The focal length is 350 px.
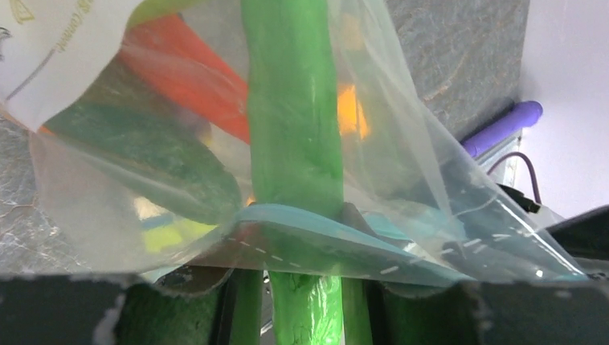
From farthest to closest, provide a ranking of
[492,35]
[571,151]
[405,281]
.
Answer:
[571,151]
[492,35]
[405,281]

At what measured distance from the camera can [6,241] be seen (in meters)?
0.239

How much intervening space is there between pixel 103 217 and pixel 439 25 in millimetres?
437

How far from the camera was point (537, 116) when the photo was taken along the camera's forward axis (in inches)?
25.22

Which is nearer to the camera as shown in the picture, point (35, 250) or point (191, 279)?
point (191, 279)

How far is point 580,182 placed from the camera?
672mm

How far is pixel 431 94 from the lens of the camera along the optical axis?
48.2cm

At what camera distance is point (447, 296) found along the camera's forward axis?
0.038 m

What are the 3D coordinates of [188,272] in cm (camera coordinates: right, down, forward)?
(-2.6, 2.2, 7.7)

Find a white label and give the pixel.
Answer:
[35,44]

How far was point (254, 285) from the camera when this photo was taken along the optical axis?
3.47 inches

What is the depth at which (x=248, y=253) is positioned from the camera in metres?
0.089

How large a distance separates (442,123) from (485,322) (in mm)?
535

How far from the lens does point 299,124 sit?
97 mm

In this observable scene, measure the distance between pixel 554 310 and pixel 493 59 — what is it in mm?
636

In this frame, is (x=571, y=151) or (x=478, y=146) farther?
(x=571, y=151)

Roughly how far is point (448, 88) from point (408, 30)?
13.8cm

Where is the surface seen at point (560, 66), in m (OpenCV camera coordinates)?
(0.460, -0.191, 0.608)
